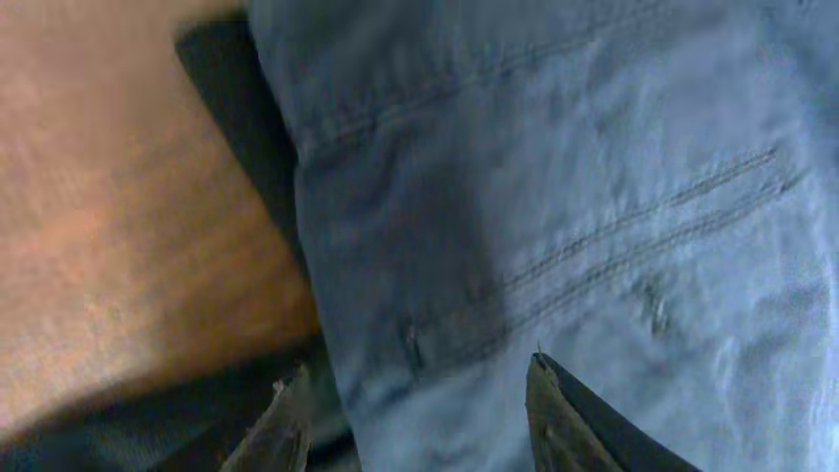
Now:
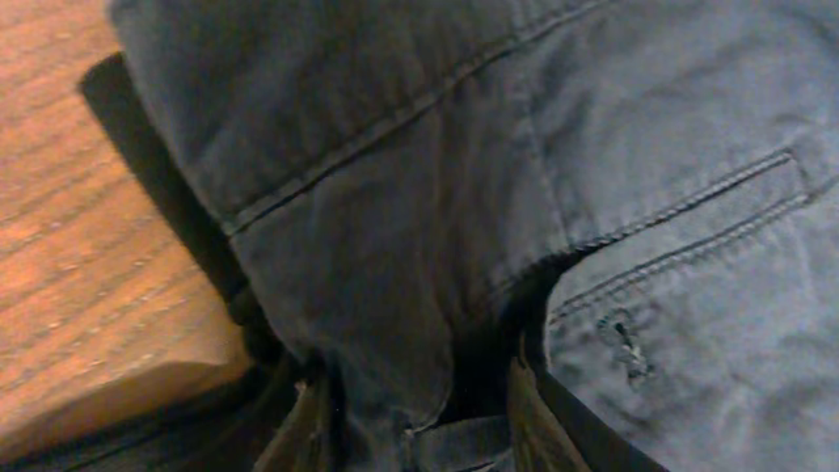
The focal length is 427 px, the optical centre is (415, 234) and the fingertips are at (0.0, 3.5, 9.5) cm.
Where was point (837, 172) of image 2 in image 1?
[800, 170]
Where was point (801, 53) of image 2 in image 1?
[783, 71]
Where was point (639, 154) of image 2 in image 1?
[671, 139]
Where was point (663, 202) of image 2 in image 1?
[686, 182]
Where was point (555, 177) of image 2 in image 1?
[606, 153]
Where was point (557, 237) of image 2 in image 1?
[608, 204]
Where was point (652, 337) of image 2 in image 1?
[672, 300]
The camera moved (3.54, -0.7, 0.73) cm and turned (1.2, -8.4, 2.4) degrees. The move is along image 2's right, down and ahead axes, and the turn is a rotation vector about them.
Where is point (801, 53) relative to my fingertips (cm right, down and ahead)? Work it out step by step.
Match in image 1: (783, 71)
Lens distortion: small
With the camera's turn undone = (783, 71) rotated by (-1.2, 8.4, -2.4) degrees = (896, 38)
Parallax in x = 896 − 801 = 95 px
Pixels from centre = 896 − 415 = 481 px
Depth = (focal length × move right − pixels from centre × move ahead) ÷ parallax = (427 × 3.54 − 481 × 0.73) ÷ 95 = (1511.58 − 351.13) ÷ 95 = 1160.45 ÷ 95 = 12.2 cm
Right of the camera ≈ 11.2 cm
Down from the camera ≈ -5.2 cm
Offset = (right, down, depth) − fingertips = (11.2, -5.2, 12.2) − (0.0, 3.5, 9.5) = (11.2, -8.7, 2.7) cm
Is that point where the fingertips would close? no
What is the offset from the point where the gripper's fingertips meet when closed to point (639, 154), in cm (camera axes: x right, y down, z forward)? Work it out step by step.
Match in image 1: (671, 139)
Lens distortion: small
With the camera's turn undone = (671, 139) rotated by (-1.2, 8.4, -2.4) degrees = (759, 126)
Parallax in x = 759 − 639 = 120 px
Pixels from centre = 759 − 415 = 344 px
Depth = (focal length × move right − pixels from centre × move ahead) ÷ parallax = (427 × 3.54 − 344 × 0.73) ÷ 120 = (1511.58 − 251.12) ÷ 120 = 1260.46 ÷ 120 = 10.5 cm
Right of the camera = (x − centre x) × depth ÷ focal length = (639 − 415) × 10.5 ÷ 427 = 5.5 cm
Down from the camera = (y − centre y) × depth ÷ focal length = (154 − 234) × 10.5 ÷ 427 = -2.0 cm
Offset = (right, down, depth) − fingertips = (5.5, -2.0, 10.5) − (0.0, 3.5, 9.5) = (5.5, -5.5, 1.0) cm
Is that point where the fingertips would close? no
